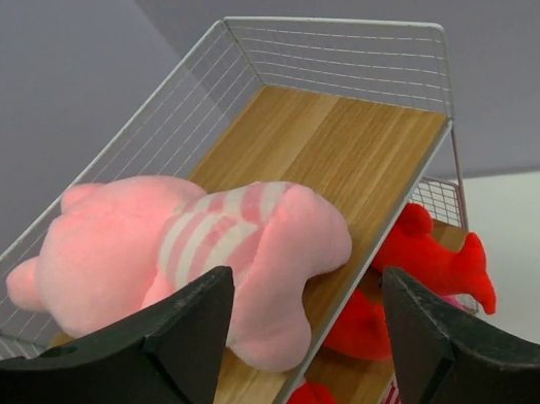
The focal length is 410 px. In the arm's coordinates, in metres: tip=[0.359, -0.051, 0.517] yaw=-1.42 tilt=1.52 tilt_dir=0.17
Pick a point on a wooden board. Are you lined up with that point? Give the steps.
Wooden board: pixel (357, 382)
Spot straight below the gripper: (366, 349)
Error right in the picture ~ -0.047 m
Error up in the picture ~ 0.028 m (as if seen from straight overhead; perspective puts the point's pixel below the landing spot)
Picture right, in the arm's axes = (cos(yaw), sin(yaw)) = (cos(-1.42), sin(-1.42)) = (0.150, -0.989)
Picture up, in the arm's axes = (-sin(yaw), cos(yaw)) = (0.989, 0.150)
Move = error right * picture right + error up * picture up = -0.047 * (0.150, -0.989) + 0.028 * (0.989, 0.150) = (0.021, 0.051) m
New position = tip + move = (0.359, -0.051) + (0.021, 0.051) = (0.380, 0.000) m
Distance to move = sqrt(0.021**2 + 0.051**2) = 0.055 m
Lined up (within 0.02 m)? 0.055 >= 0.02, so no
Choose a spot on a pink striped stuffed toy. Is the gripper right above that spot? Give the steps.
Pink striped stuffed toy: pixel (128, 240)
Spot straight below the gripper: (366, 349)
Error right in the picture ~ -0.110 m
Error up in the picture ~ 0.048 m
Picture right, in the arm's axes = (cos(yaw), sin(yaw)) = (cos(-1.42), sin(-1.42)) = (0.150, -0.989)
Picture up, in the arm's axes = (-sin(yaw), cos(yaw)) = (0.989, 0.150)
Move = error right * picture right + error up * picture up = -0.110 * (0.150, -0.989) + 0.048 * (0.989, 0.150) = (0.031, 0.116) m
New position = tip + move = (0.359, -0.051) + (0.031, 0.116) = (0.390, 0.065) m
Distance to move = sqrt(0.031**2 + 0.116**2) = 0.120 m
Lined up (within 0.02 m)? 0.120 >= 0.02, so no
